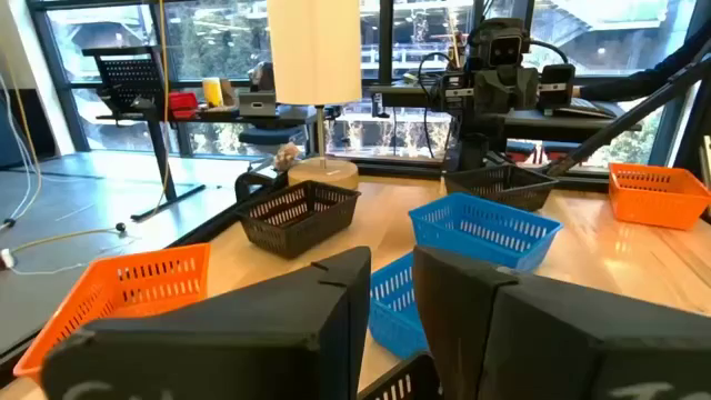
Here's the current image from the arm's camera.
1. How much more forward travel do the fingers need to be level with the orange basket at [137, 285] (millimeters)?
232 millimeters
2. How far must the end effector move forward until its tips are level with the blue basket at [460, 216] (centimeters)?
39.4 centimeters
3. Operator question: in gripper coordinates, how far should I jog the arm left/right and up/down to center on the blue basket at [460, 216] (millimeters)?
right by 138 millimeters, then down by 142 millimeters
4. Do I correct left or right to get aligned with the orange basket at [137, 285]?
left
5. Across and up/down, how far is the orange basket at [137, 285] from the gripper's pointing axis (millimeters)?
left by 248 millimeters, then down by 157 millimeters
